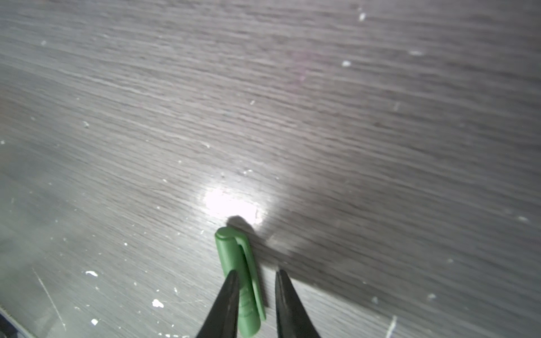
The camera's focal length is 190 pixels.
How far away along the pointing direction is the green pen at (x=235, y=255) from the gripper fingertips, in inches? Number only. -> 0.3
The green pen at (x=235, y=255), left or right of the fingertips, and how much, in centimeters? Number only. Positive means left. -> 1.4
